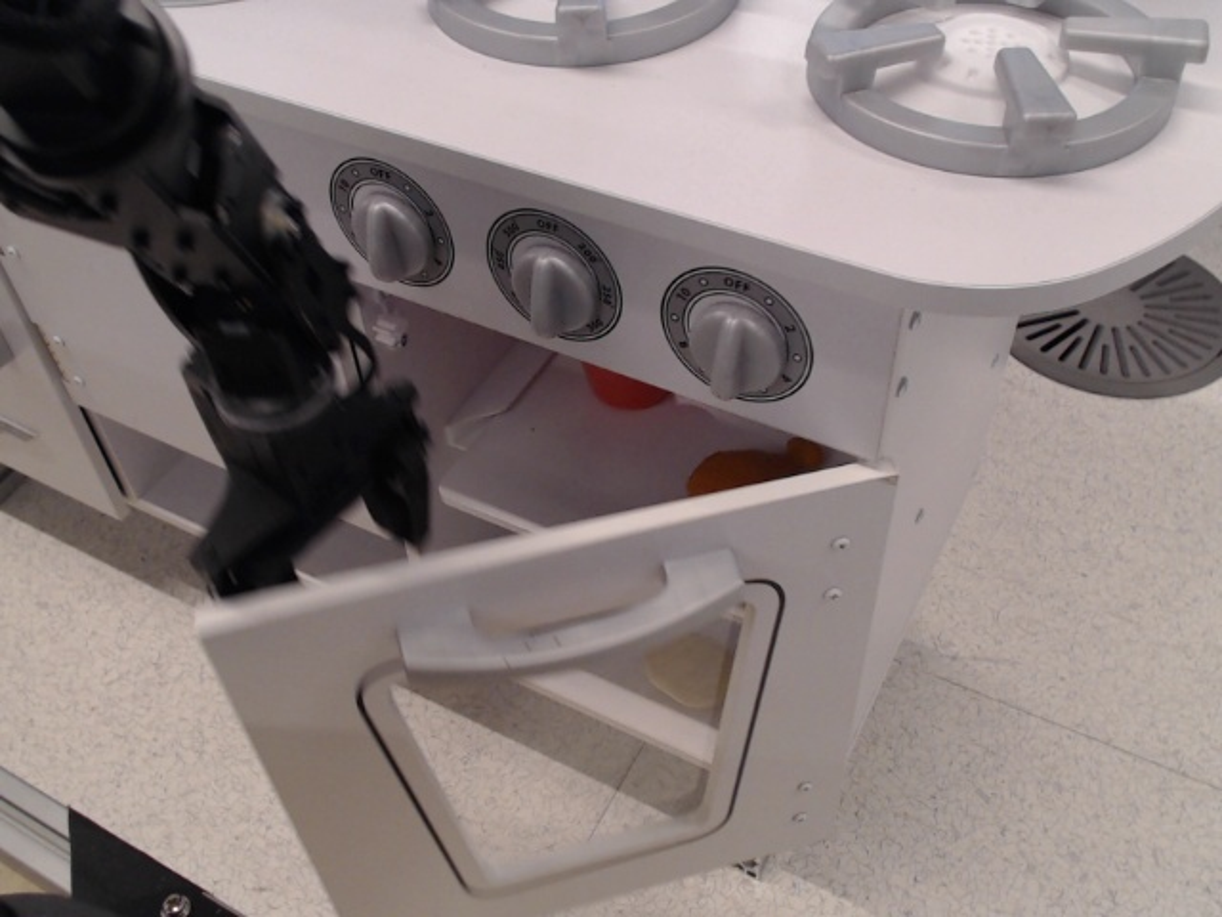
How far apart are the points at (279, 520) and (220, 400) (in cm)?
4.8
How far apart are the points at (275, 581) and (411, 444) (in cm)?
7.2
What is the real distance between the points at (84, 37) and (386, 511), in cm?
26.1
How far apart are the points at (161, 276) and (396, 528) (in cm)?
16.3
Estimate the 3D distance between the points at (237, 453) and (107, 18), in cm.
19.3
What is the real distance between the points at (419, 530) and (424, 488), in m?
0.022
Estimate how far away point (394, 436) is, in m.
0.437
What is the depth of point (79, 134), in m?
0.249
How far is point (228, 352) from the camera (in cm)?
35.7
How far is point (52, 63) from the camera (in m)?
0.228
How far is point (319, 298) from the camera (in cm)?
35.6
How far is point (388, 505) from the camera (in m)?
0.464
